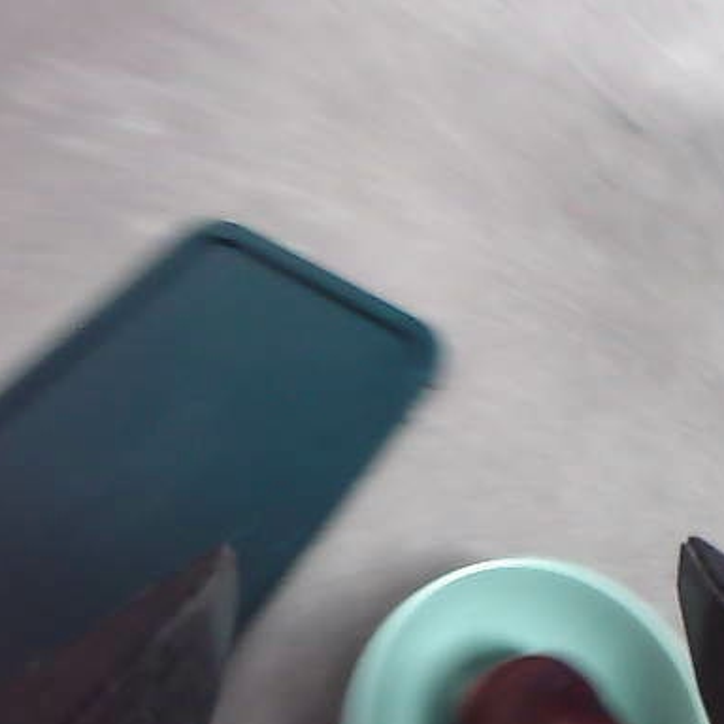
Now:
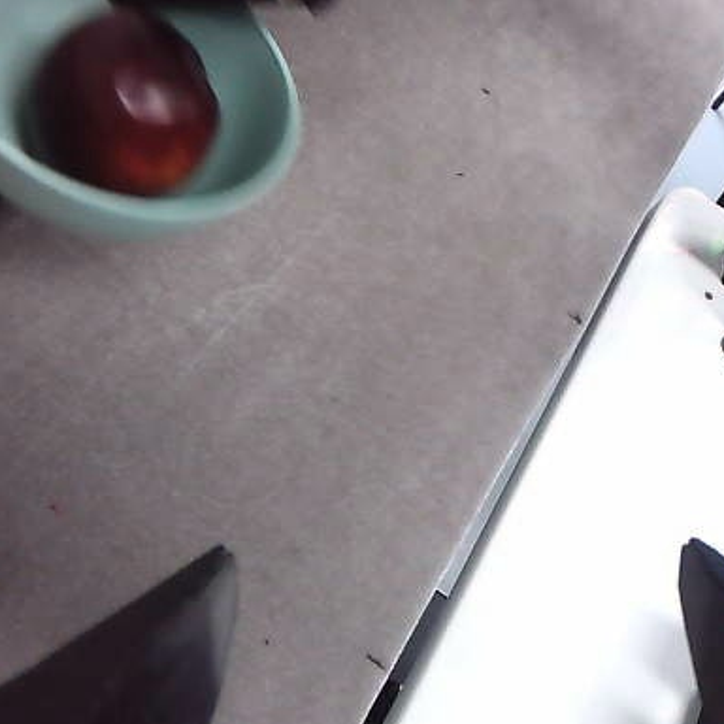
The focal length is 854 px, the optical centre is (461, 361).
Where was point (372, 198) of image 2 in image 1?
[636, 535]
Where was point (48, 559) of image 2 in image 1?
out of view
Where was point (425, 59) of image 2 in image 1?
[664, 341]
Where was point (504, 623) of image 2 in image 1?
out of view
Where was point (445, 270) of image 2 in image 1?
out of view
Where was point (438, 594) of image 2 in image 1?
out of view
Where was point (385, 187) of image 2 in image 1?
[649, 516]
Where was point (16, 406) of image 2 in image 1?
out of view
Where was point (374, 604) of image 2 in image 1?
out of view
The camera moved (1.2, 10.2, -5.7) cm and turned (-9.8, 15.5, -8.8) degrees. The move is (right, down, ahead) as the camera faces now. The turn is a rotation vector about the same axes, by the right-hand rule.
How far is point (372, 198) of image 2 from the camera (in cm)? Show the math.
Same point in image 1: (636, 535)
Lens distortion: small
Without the rotation = (636, 535) rotated by (9.8, -15.5, 8.8) degrees = (385, 391)
Parallax in y = 391 - 198 = 193 px
Pixels from centre = 391 - 361 = 30 px
Depth = (focal length * move down - pixels from centre * move ahead) / parallax = (854 * 10.2 - 30 * (-5.7)) / 193 = (8710.8 - (-171)) / 193 = 8881.8 / 193 = 46.0 cm
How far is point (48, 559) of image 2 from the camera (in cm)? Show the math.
Same point in image 1: out of view, so can't triangulate
Depth by eye ≈ 32.1 cm
